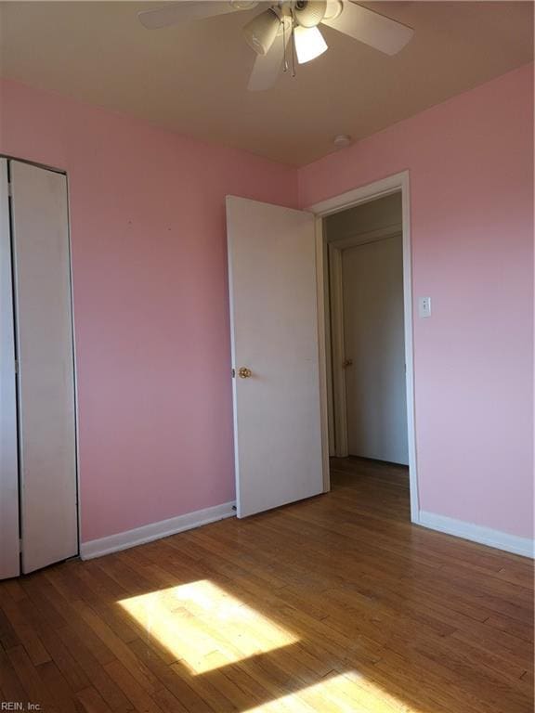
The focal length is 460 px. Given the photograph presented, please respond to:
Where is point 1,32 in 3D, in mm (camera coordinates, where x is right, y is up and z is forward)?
(-1117, 1362, 1950)

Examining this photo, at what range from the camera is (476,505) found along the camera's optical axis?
2570 mm

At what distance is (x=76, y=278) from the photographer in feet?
8.18

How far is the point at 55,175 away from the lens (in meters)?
2.44

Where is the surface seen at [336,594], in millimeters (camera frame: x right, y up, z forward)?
(306, -1054, 2057)

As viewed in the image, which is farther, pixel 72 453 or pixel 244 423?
pixel 244 423

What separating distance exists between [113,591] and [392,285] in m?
3.28

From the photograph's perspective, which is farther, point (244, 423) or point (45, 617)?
point (244, 423)

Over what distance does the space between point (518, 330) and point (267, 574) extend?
1753 mm

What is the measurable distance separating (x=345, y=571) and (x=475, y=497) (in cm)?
87

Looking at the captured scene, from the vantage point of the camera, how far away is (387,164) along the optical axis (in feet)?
9.71

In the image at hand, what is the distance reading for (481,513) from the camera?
2.55 m

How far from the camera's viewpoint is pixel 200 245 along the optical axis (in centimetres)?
302

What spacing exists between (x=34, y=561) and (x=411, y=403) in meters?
2.25

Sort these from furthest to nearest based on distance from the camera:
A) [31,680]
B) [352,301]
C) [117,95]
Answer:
[352,301]
[117,95]
[31,680]

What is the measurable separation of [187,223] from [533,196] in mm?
1940

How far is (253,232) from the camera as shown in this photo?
3070mm

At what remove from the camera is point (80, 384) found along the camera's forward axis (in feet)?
8.20

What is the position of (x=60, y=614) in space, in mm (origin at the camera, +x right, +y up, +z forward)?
(-875, -1091, 1967)

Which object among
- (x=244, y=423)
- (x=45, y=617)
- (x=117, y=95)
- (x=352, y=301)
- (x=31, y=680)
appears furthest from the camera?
(x=352, y=301)

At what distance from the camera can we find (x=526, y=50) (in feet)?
7.18

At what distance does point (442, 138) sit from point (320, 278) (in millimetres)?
1237

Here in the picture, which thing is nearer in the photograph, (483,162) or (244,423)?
(483,162)
